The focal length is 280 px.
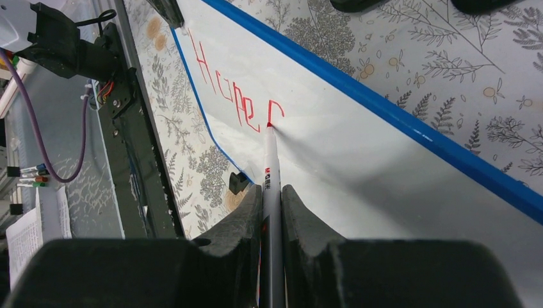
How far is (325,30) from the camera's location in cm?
32.4

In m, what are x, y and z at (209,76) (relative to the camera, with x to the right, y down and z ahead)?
(-0.054, -0.066, 0.228)

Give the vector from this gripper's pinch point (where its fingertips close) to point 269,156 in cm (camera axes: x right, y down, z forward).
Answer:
(-0.2, -1.8, 1.3)

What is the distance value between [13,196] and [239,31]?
0.931 metres

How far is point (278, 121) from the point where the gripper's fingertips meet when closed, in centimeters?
5.2

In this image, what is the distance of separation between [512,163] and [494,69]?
8.2 cm

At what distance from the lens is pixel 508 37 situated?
0.775 ft

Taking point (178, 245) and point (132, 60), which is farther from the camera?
point (132, 60)

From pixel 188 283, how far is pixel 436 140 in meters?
0.092

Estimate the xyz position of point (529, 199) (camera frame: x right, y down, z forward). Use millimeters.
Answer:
(75, 12, 80)

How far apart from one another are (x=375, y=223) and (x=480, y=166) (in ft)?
0.274

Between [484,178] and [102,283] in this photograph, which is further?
[484,178]

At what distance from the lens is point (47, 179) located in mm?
638

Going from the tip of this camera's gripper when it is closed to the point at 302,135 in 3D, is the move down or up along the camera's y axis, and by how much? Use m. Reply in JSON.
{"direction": "up", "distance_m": 0.031}

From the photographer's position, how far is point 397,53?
28.0 centimetres

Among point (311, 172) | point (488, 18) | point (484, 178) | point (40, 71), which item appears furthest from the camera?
point (40, 71)

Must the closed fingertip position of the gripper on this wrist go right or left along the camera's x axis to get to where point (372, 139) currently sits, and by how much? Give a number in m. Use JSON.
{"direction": "right", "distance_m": 0.043}

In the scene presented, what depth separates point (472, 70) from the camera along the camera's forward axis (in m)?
0.247

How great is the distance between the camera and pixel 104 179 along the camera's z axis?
1.713ft

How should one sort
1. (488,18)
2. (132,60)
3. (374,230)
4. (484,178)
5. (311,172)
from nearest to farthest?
(484,178) < (374,230) < (311,172) < (488,18) < (132,60)

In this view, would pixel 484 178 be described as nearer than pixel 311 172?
Yes

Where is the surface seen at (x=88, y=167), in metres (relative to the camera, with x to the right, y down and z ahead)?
(-0.379, 0.020, 0.559)

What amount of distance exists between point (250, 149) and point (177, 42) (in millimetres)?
114

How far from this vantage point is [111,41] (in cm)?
54.4

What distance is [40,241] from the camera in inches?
22.30

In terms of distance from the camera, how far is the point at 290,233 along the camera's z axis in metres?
0.084

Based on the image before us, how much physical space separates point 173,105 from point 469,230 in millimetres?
432
